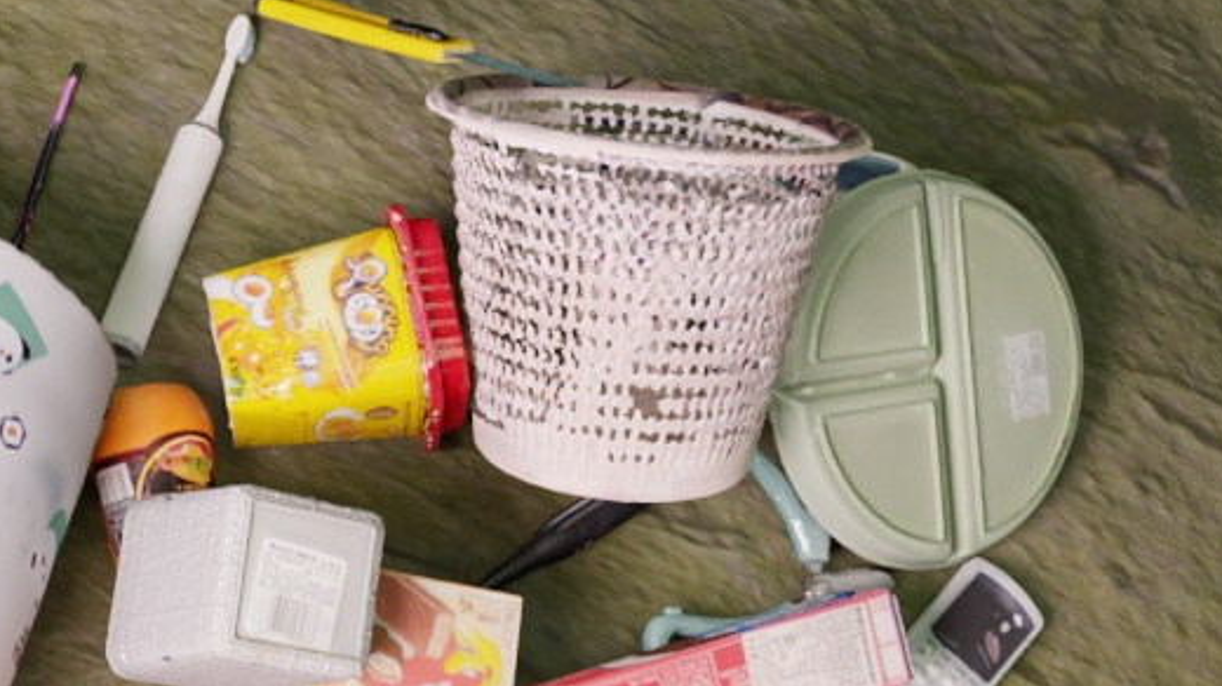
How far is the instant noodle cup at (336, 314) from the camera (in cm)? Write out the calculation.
Edge pixels: (211, 331), (463, 331)
True span: about 13.3 cm
Span in the image = 463 - 211 = 252 px
Focal length: about 2160 px
Depth = focal length * true span / span in the image = 2160 * 13.3 / 252 = 114.0 cm
